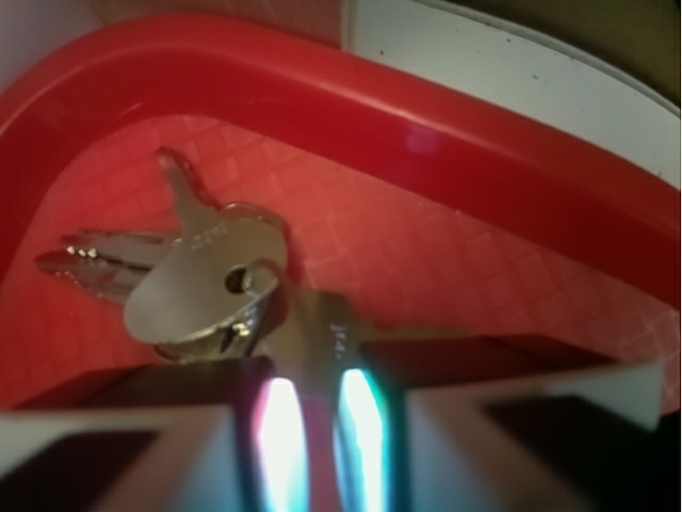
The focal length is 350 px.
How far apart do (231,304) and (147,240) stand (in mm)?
30

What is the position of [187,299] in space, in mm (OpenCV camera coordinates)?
(-25, 7, 64)

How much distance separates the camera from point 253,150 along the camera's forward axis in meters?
0.085

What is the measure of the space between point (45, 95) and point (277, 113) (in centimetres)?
5.4

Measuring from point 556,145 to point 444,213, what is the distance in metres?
0.026

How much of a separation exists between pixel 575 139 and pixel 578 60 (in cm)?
4.9

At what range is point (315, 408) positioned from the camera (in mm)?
83

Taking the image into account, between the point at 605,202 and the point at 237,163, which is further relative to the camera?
the point at 237,163

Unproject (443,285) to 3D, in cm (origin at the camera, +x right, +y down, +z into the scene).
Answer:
(2.7, 0.5, 7.8)

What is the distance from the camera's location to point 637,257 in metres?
0.069

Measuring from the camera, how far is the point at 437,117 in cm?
6.6

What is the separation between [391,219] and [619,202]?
1.75 inches

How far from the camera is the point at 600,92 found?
89 mm

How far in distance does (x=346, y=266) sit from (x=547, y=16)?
0.087 m

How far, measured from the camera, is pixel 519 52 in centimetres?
9.2

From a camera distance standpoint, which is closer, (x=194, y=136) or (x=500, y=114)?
(x=500, y=114)

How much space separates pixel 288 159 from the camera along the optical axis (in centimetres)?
8.4

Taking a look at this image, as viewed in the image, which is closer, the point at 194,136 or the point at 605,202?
the point at 605,202

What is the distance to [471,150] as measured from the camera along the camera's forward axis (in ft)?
0.219

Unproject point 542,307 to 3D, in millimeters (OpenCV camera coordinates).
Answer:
(49, 10, 76)

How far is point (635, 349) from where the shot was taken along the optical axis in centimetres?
7.4
